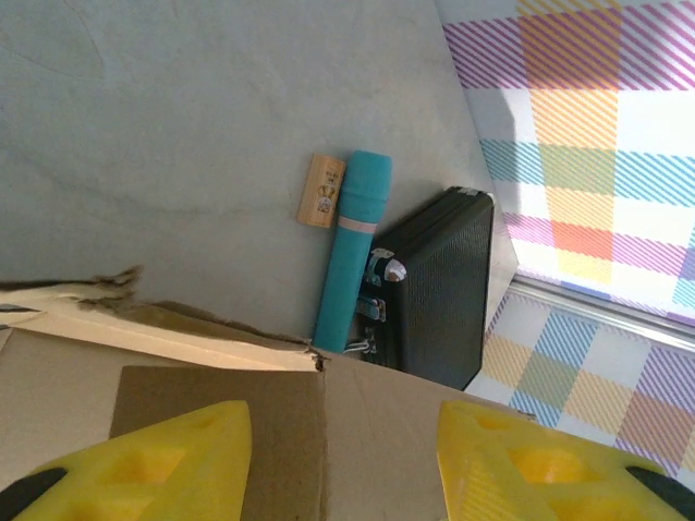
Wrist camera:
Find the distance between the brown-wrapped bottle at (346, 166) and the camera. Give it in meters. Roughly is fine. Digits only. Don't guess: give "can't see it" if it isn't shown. can't see it
